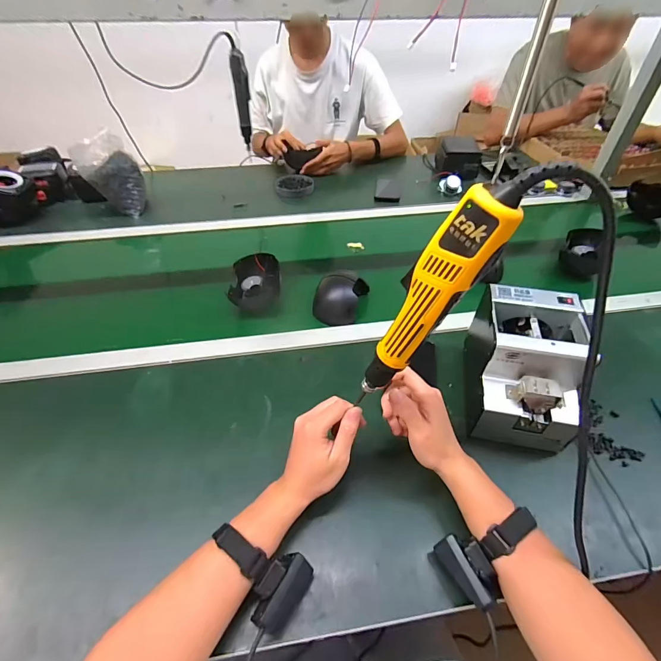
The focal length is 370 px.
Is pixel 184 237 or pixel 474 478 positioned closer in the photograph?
pixel 474 478

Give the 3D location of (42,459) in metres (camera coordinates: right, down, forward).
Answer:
(-0.407, 0.182, 0.517)

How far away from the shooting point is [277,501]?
41.1 cm

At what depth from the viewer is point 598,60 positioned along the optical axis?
51.13 inches

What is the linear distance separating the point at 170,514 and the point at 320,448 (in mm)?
218

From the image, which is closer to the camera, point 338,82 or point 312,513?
point 312,513

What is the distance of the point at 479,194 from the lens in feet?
0.785

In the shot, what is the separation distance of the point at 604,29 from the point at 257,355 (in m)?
1.585

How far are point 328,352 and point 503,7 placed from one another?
497 mm

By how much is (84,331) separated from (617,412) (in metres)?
1.470

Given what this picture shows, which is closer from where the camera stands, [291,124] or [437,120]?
[291,124]

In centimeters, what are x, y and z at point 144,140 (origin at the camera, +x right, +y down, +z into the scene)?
(-80.3, -82.1, 158.1)

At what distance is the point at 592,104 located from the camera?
3.842ft

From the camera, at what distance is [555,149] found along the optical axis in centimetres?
125.9

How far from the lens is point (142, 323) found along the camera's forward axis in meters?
1.391

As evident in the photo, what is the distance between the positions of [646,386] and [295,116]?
129.9 cm

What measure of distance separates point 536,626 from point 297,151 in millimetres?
1206

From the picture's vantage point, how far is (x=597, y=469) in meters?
0.493

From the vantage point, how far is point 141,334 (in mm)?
1395

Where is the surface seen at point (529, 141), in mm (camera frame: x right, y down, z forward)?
(725, -688, 1334)

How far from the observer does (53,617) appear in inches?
15.36

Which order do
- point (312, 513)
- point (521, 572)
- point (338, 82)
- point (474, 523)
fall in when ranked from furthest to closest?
point (338, 82)
point (312, 513)
point (474, 523)
point (521, 572)

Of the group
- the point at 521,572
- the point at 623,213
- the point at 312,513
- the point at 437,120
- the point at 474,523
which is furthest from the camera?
the point at 437,120
